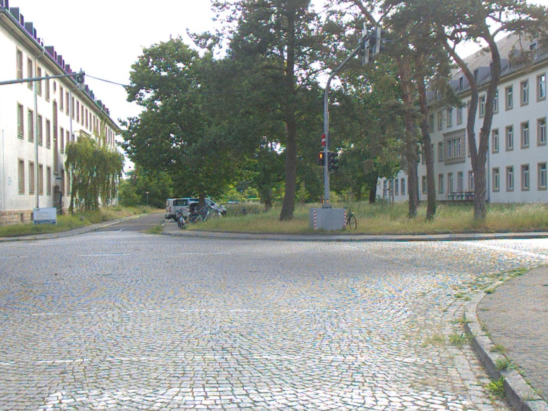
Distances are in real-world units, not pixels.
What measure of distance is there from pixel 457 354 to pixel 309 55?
33.2 metres

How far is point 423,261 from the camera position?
17813 millimetres

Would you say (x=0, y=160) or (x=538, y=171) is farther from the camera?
(x=538, y=171)

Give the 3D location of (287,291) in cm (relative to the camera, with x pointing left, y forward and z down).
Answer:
(-22, 1199, 139)

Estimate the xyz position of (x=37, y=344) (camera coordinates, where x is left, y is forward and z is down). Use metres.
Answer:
(2.57, 7.56, 1.44)

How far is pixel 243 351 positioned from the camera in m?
7.19

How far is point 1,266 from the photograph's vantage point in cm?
1742

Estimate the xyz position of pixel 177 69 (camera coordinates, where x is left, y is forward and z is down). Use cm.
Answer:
(688, 4990, -927)

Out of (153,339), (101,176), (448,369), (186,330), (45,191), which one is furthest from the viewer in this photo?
(101,176)

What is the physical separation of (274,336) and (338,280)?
5.70 m

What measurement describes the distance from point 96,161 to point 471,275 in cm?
4863

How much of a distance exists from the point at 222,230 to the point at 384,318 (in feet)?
81.2

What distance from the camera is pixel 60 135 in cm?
5925

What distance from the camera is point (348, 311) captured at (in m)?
9.93

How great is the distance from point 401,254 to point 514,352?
12966 mm

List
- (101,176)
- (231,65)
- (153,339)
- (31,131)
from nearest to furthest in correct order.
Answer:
(153,339)
(231,65)
(31,131)
(101,176)

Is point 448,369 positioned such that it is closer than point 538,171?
Yes

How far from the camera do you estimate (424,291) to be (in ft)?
39.7

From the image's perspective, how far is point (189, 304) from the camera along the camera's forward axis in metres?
10.4

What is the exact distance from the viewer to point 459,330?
8.56m

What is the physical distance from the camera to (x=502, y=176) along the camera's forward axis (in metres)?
66.5

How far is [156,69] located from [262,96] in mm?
17923

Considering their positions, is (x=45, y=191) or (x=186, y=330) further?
(x=45, y=191)
